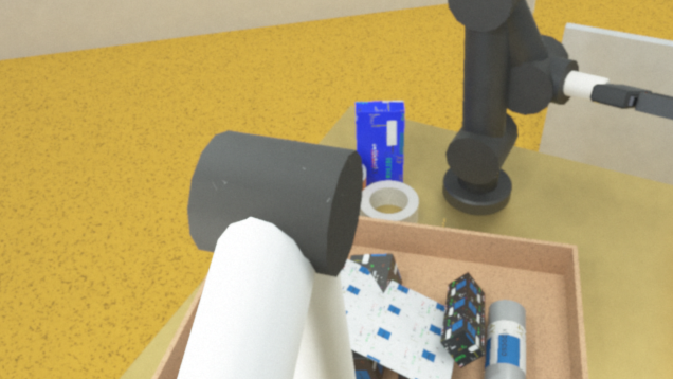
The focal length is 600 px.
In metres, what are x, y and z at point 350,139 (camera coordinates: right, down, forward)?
(0.034, -0.117, 1.381)

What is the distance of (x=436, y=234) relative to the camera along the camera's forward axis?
1.06 metres

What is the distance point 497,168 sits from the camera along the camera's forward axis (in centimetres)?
108.1

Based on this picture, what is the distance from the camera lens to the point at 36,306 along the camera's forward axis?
2.23m

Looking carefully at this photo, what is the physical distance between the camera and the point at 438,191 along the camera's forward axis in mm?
1234

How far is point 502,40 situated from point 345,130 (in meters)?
0.53

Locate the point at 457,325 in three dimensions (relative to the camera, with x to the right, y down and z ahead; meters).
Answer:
(0.169, 0.189, 0.829)

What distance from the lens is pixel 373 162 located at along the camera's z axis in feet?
3.97

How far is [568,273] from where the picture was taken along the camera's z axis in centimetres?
100.9

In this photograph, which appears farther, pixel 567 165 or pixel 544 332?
pixel 567 165

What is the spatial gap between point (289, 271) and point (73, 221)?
2500mm

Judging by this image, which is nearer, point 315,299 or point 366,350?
point 315,299

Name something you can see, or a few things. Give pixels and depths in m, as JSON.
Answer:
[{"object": "box", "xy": [464, 321], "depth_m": 0.826}]

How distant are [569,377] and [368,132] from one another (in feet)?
1.83

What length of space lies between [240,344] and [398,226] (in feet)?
2.65

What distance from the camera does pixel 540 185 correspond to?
1.23 metres

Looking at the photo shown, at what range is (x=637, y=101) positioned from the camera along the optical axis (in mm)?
910
